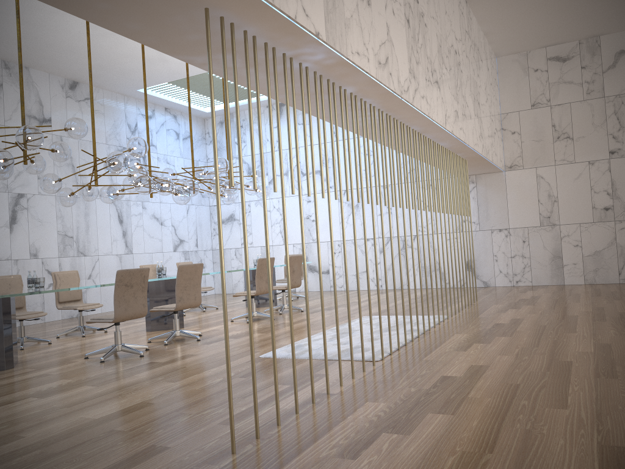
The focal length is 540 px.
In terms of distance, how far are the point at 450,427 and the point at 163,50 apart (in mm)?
3041

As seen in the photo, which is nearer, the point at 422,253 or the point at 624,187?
the point at 624,187

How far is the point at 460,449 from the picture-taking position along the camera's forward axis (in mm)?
2785

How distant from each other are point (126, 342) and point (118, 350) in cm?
104

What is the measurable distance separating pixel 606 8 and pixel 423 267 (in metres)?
6.23

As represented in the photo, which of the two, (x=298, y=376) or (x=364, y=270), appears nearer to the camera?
(x=298, y=376)

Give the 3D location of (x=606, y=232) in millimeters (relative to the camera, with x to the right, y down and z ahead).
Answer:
(5922, -31, 10884)

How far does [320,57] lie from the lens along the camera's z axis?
404 cm

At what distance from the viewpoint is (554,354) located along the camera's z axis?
4837mm

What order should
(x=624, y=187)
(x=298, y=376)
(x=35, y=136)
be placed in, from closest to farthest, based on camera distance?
1. (x=298, y=376)
2. (x=35, y=136)
3. (x=624, y=187)

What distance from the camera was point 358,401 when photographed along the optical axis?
377 centimetres

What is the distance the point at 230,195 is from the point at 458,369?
19.3 feet

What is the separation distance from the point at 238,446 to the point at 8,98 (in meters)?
9.66

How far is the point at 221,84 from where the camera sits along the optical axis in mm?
12763

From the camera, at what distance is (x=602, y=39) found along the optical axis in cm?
1090

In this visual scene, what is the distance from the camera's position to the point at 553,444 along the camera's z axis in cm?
278

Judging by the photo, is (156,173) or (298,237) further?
(298,237)

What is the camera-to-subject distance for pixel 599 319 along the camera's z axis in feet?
21.7

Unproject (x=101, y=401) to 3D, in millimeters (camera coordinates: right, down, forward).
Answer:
(-1653, 1305, 4232)

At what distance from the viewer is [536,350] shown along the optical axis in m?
5.04

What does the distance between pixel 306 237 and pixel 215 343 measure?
295 inches

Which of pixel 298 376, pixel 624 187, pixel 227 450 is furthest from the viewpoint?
pixel 624 187

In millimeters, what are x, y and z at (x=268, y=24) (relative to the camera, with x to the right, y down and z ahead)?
(-273, -1315, 3384)
